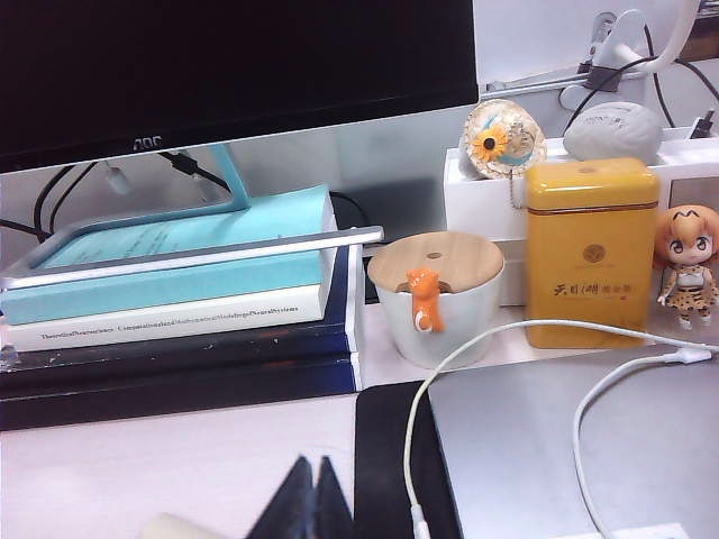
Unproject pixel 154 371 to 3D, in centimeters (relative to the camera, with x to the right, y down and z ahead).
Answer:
(-16.1, 7.9, 39.0)

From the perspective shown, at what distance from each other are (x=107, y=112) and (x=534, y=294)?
35.9 cm

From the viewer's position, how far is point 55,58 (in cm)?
38.4

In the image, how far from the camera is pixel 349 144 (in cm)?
59.1

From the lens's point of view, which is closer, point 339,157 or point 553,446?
point 553,446

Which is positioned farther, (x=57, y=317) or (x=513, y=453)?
(x=57, y=317)

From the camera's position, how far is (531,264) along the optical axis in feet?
1.249

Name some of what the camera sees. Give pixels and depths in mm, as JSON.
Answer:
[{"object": "white cup", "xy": [463, 323], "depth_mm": 371}]

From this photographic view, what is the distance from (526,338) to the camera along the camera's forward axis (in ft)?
1.370

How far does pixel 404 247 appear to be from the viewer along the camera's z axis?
418 millimetres

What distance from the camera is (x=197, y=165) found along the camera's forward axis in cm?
52.3

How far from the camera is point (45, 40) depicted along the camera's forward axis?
378mm

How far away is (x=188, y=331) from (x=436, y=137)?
0.354 meters

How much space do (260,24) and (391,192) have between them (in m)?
0.276

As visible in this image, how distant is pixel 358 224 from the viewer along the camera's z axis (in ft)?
2.048

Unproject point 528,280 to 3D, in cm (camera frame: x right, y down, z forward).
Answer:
(12.5, 0.9, 39.3)

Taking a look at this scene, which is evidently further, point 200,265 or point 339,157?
point 339,157

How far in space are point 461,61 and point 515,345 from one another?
22.7 centimetres
